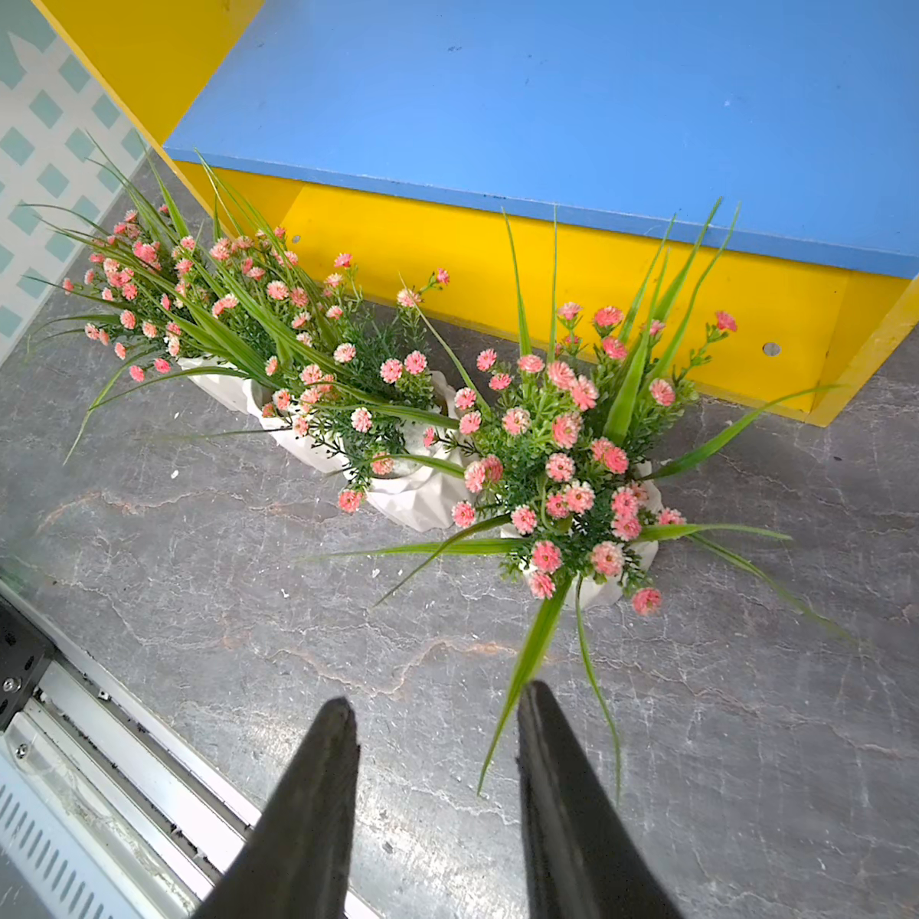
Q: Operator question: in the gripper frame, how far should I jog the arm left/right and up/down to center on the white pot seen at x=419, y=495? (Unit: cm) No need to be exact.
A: 1 left, 8 down
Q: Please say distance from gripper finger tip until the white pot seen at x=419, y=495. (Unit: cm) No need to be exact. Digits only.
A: 23
